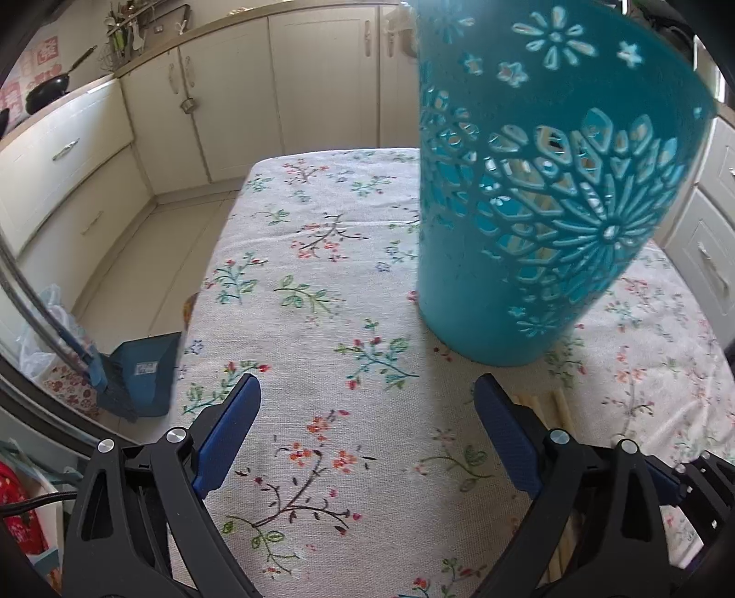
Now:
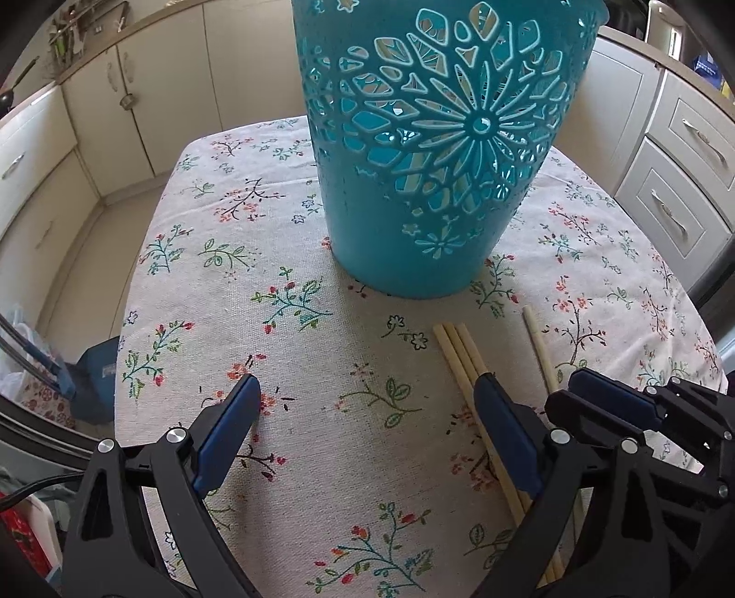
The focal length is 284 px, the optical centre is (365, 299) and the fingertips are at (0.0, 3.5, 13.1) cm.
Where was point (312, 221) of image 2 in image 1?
[397, 271]
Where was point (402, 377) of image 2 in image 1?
[480, 444]
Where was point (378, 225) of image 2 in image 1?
[486, 302]
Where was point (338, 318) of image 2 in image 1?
[424, 381]
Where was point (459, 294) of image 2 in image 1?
[535, 363]
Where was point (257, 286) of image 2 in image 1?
[341, 337]
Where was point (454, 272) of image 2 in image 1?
[537, 345]
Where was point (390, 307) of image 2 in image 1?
[473, 373]
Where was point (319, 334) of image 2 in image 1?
[404, 395]
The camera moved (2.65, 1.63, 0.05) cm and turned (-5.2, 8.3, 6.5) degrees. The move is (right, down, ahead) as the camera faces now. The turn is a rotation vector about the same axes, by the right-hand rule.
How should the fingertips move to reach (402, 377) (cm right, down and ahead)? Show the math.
Match in image 1: (480, 444)
Lens distortion: too large to triangulate
Estimated depth ≈ 12.3 cm
Right of the camera = (x - centre x) * depth / focal length = (402 - 365) * 12.3 / 284 = 1.6 cm
Down from the camera = (y - centre y) * depth / focal length = (377 - 299) * 12.3 / 284 = 3.4 cm
From the fingertips = (right, down, depth) - fingertips = (1.6, 3.4, 12.3) - (0.0, 3.5, 13.1) = (1.6, -0.1, -0.8) cm
Between the fingers? yes
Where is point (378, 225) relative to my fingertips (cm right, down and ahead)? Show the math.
Match in image 1: (486, 302)
Lens distortion: too large to triangulate
Estimated depth ≈ 11.1 cm
Right of the camera = (x - centre x) * depth / focal length = (378 - 365) * 11.1 / 284 = 0.5 cm
Down from the camera = (y - centre y) * depth / focal length = (225 - 299) * 11.1 / 284 = -2.9 cm
From the fingertips = (right, down, depth) - fingertips = (0.5, -2.9, 11.1) - (0.0, 3.5, 13.1) = (0.5, -6.4, -2.0) cm
Between the fingers? no
